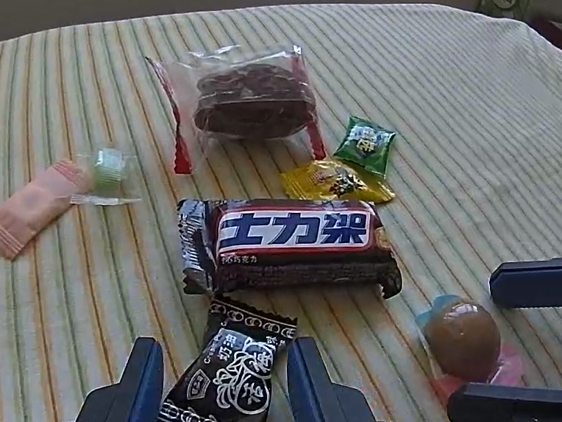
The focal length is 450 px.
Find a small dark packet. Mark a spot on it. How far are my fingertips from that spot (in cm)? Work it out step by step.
Where the fingertips would meet: pixel (225, 352), depth: about 13.1 cm
Small dark packet: pixel (219, 401), depth: about 11.8 cm
Forward = object depth - fingertip depth = 11.8 - 13.1 = -1.3 cm
Right of the fingertips: about -0.1 cm
Down from the fingertips: about 1.0 cm
Straight-line distance = sqrt(forward^2 + right^2 + down^2) = sqrt((-1.3)^2 + (-0.1)^2 + 1.0^2) = 1.6 cm
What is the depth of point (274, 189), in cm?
18.4
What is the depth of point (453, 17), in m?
0.341
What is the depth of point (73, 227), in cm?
16.3
